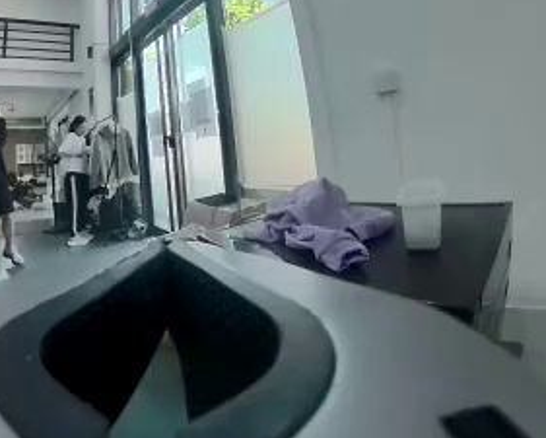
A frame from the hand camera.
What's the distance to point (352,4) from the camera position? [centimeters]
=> approx. 106 cm
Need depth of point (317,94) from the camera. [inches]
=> approx. 51 in
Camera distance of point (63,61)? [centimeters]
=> approx. 367 cm
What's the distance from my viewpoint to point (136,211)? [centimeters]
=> approx. 354 cm
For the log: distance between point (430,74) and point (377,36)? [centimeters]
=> approx. 26 cm
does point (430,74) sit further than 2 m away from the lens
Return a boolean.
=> false
